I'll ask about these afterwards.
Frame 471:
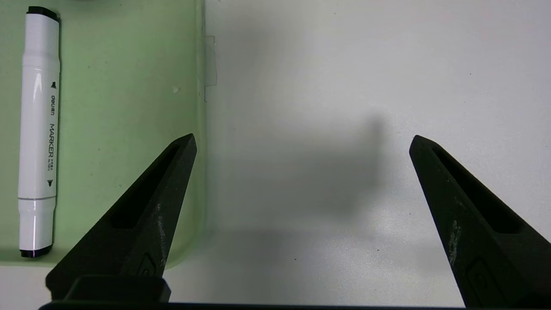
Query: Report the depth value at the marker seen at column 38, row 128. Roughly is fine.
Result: 0.17 m
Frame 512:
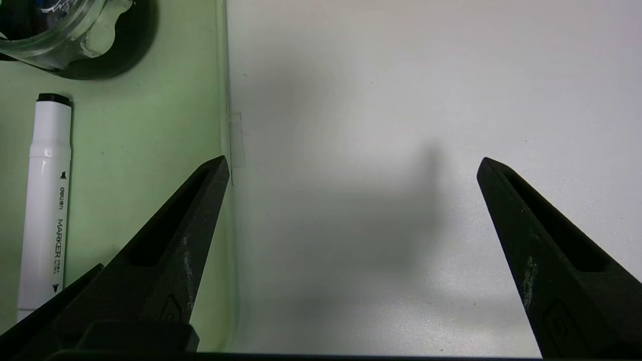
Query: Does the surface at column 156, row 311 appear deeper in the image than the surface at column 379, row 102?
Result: No
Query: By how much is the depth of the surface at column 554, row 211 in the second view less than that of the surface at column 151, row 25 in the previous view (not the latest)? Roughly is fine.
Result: 0.08 m
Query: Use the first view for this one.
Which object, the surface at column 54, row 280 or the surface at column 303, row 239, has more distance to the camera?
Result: The surface at column 303, row 239
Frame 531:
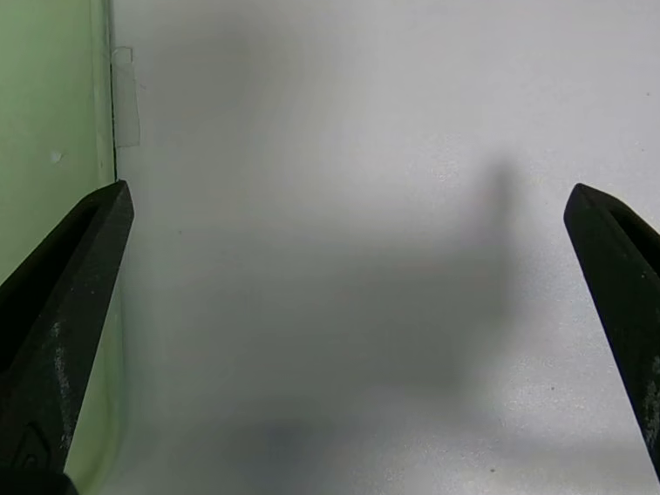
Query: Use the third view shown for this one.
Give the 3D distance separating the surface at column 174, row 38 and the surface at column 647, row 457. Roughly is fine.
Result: 0.18 m
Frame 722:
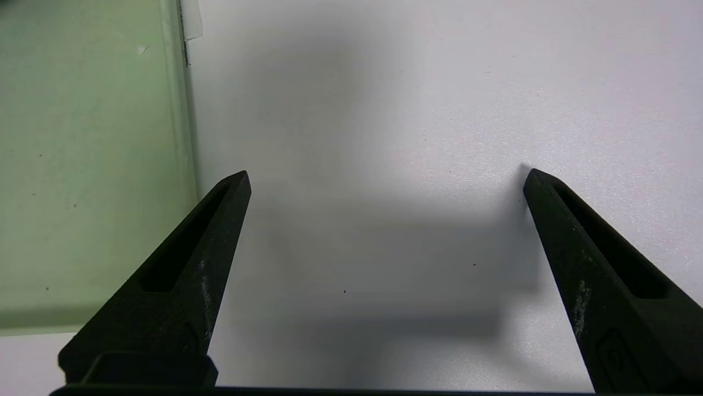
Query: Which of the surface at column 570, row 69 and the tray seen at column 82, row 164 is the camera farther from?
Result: The tray seen at column 82, row 164
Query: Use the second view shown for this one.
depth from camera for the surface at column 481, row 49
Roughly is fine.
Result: 0.17 m
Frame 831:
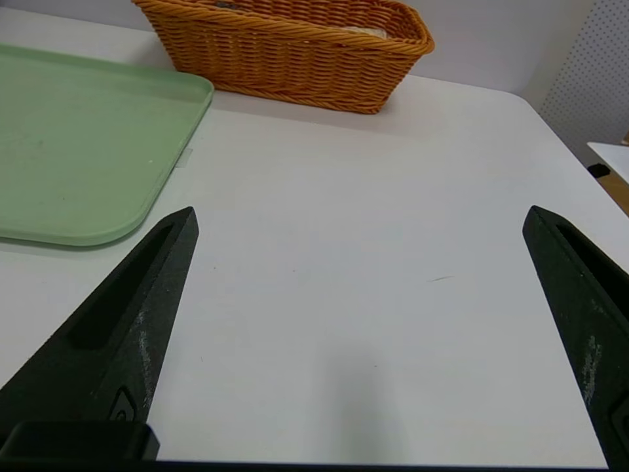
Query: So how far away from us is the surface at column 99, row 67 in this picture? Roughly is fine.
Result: 0.45 m
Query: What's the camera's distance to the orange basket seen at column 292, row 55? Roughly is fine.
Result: 0.43 m
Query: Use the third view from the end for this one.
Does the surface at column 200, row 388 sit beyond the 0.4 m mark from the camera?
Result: No
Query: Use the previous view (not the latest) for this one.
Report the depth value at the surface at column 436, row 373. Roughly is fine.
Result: 0.13 m
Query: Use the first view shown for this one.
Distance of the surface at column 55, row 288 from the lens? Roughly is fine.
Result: 0.06 m
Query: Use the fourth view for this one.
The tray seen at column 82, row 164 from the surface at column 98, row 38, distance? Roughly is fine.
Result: 0.05 m
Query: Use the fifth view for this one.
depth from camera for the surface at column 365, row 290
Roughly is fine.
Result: 0.25 m
